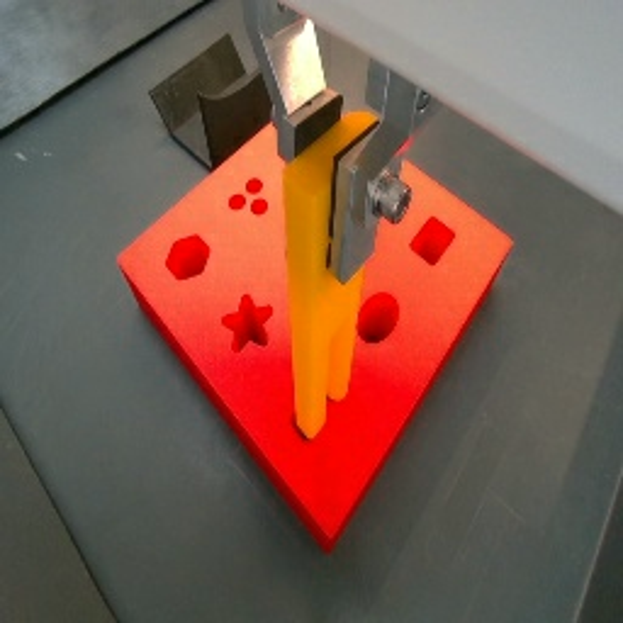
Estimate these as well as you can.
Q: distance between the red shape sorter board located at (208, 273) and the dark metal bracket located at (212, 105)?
About 5.7 inches
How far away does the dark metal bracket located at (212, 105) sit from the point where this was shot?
About 14.4 inches
